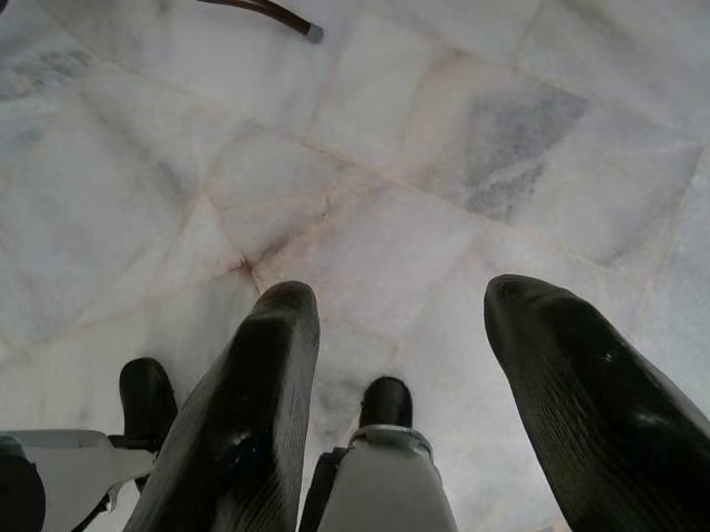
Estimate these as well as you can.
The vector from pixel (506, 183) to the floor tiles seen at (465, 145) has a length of three inches.
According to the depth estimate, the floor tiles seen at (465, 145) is twenty-eight inches from the camera.
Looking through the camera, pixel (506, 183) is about twenty-seven inches away.
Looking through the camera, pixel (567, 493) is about three inches away.
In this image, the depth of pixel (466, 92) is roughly twenty-nine inches.
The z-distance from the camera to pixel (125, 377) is twenty-five inches.
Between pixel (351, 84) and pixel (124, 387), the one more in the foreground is pixel (124, 387).
